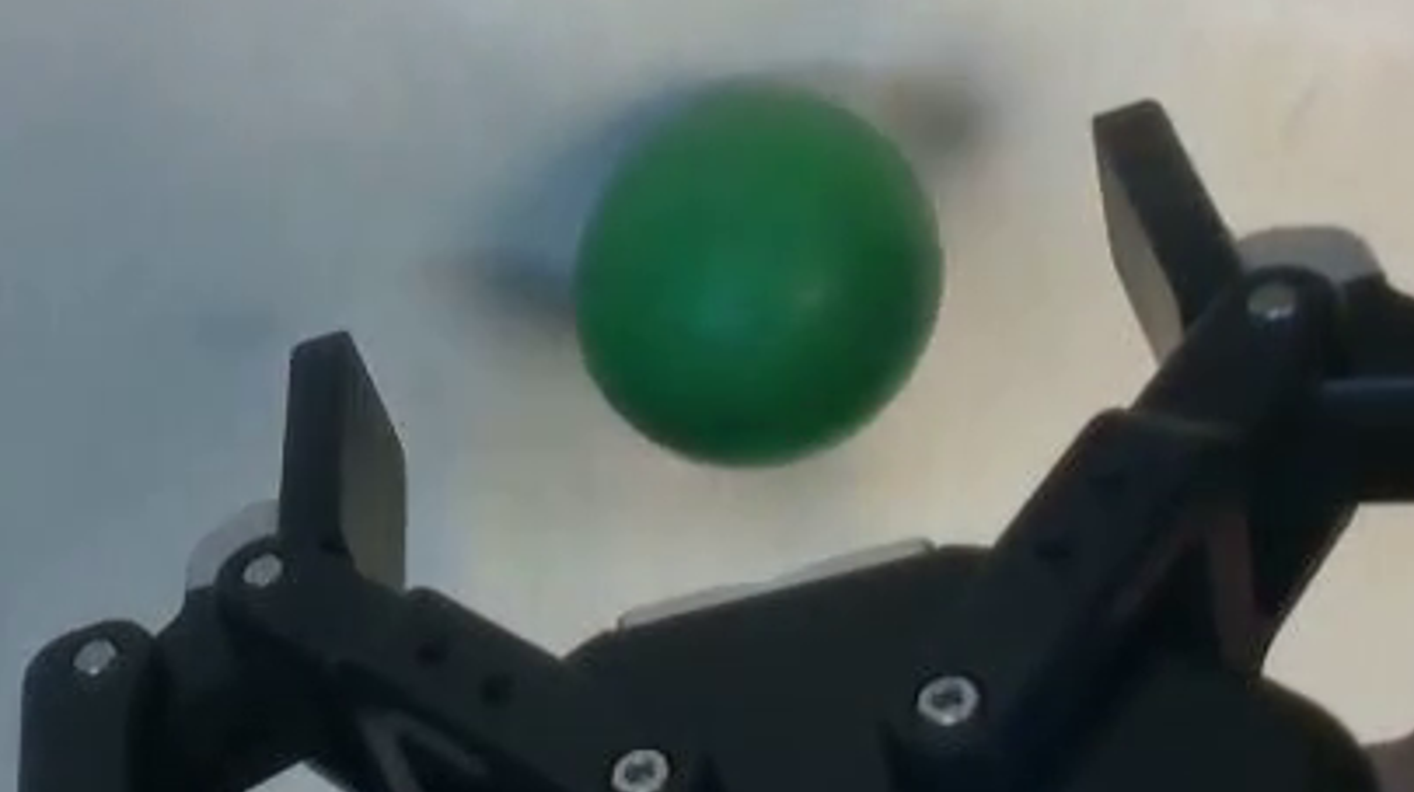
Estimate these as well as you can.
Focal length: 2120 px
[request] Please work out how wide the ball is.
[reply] 41 mm
